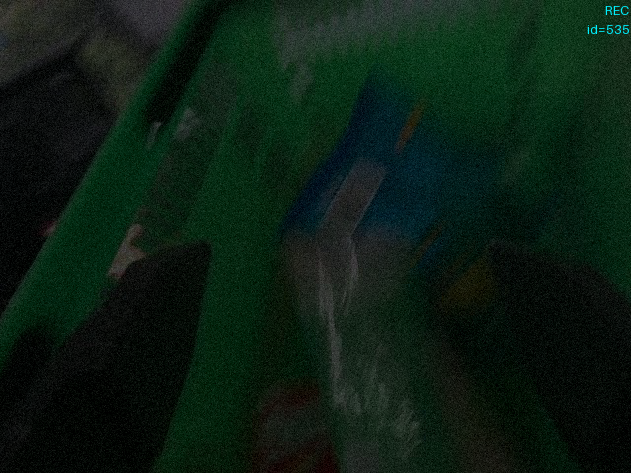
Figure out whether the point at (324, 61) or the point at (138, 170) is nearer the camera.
point at (138, 170)
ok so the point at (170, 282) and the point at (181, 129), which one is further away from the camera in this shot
point at (181, 129)
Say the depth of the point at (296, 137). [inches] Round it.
12
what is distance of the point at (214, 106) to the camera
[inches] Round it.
11
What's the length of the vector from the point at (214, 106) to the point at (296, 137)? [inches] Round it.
3
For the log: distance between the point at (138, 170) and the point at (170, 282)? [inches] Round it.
7
